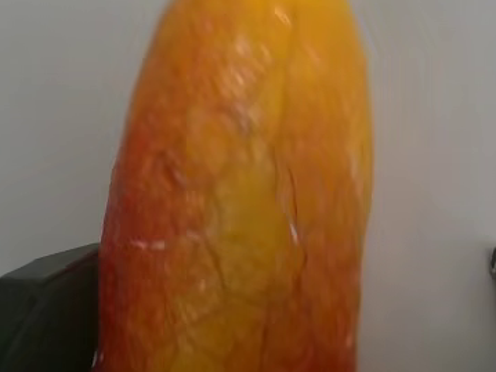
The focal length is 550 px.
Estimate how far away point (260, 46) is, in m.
0.07
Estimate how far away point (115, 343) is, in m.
0.07
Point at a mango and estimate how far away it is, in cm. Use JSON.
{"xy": [232, 256], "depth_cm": 6.7}
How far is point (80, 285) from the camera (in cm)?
7.7
